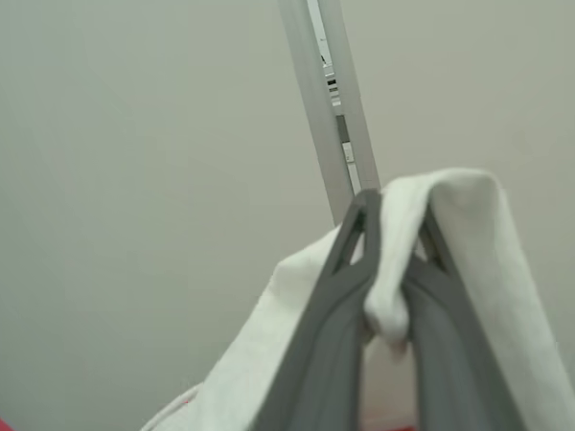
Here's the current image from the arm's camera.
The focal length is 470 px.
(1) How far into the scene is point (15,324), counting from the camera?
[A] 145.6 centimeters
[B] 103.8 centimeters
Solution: B
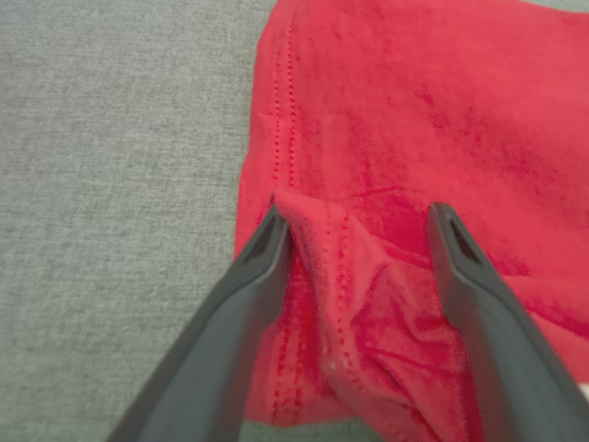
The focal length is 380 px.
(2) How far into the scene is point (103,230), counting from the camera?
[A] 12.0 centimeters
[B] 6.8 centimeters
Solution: A
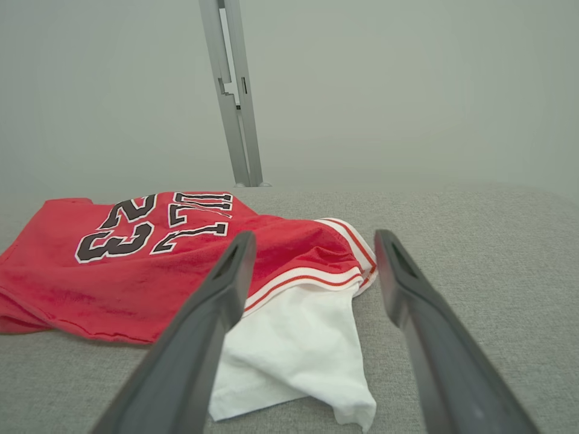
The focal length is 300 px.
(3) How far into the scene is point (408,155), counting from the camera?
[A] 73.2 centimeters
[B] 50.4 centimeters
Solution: A
